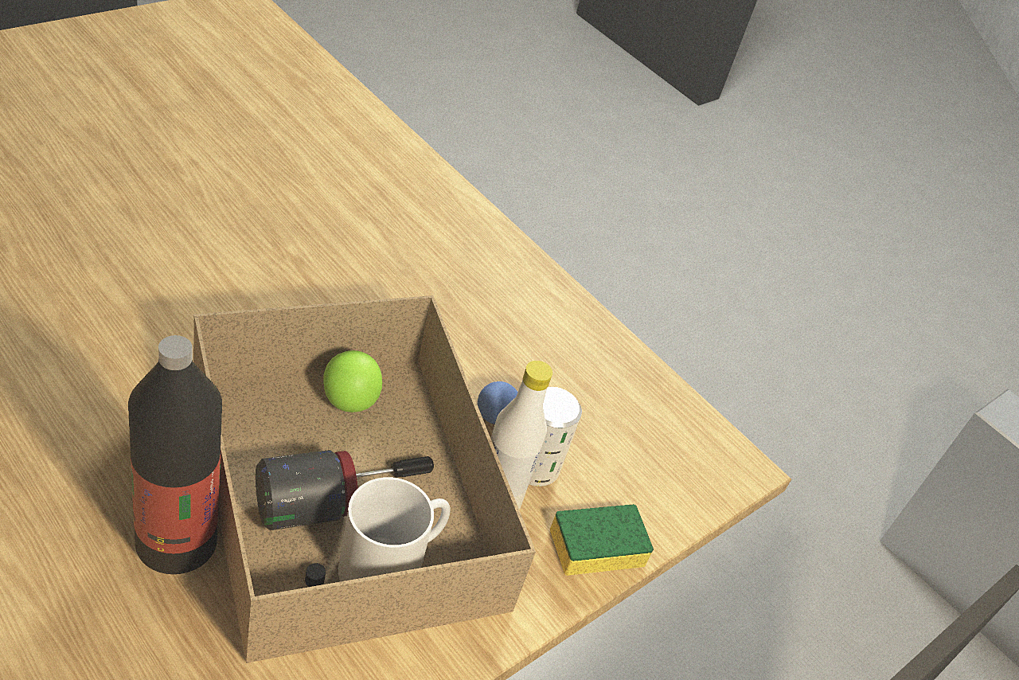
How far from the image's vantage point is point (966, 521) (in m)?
2.313

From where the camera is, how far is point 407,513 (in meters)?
1.255

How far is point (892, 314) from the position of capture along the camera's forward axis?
3120mm

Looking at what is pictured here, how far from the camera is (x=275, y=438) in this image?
1.373m

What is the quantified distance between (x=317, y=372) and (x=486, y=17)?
2656 millimetres

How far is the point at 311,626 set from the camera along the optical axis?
3.773 ft

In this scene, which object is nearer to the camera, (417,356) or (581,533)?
(581,533)

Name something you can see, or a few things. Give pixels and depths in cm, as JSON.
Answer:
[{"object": "jar", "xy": [304, 488], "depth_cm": 123.8}, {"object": "sponge", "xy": [600, 539], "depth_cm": 132.2}]

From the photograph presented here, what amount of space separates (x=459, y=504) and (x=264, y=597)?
331 mm

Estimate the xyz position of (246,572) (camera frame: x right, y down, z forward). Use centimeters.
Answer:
(-25.9, 22.9, 110.0)

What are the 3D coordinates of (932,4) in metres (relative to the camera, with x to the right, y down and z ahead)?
(1.785, -1.415, 4.706)

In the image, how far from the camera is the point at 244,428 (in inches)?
54.08

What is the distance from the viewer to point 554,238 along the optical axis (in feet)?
10.014

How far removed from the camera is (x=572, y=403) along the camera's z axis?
1352mm

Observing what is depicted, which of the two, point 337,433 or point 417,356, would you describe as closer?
point 337,433

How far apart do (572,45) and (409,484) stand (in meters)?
2.876

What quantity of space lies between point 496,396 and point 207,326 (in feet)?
1.209

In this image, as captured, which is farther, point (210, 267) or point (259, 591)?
point (210, 267)
